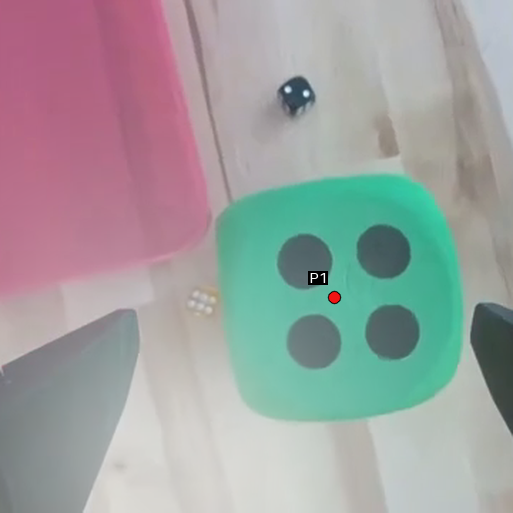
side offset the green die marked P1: 0.4 in to the right
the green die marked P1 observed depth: 5.8 in
